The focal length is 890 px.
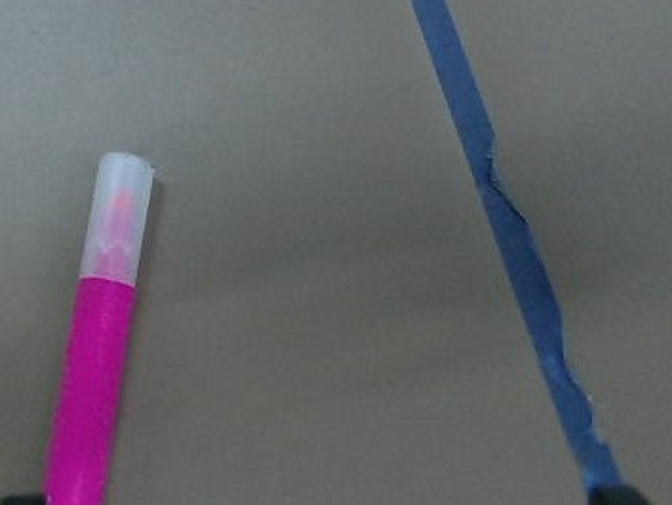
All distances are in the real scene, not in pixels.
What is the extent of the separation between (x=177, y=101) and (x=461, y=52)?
84 millimetres

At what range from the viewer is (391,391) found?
23.4 cm

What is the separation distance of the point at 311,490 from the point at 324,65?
11.8 cm

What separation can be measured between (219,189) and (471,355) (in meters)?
0.081

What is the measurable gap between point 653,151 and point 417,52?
70 mm

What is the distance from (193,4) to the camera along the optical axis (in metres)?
0.261

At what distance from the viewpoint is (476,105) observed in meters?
0.254

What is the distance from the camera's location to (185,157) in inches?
9.81

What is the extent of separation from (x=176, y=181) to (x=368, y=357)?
7.2cm

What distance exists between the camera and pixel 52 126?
251 millimetres

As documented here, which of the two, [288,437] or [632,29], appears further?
[632,29]

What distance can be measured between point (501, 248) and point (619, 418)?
2.02 inches

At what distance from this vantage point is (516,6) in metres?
0.263

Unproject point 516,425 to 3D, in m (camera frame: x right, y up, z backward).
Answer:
(0.045, -0.044, -0.233)

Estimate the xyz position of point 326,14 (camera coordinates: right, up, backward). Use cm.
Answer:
(-0.3, 7.1, -26.1)

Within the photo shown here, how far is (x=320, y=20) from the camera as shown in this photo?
26.1 centimetres

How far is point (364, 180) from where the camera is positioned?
24.9 centimetres

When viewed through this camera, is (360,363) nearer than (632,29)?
Yes

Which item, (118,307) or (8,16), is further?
(8,16)

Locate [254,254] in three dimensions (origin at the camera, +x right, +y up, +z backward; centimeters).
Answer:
(-2.2, -0.1, -24.2)

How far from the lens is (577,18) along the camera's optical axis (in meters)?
0.262
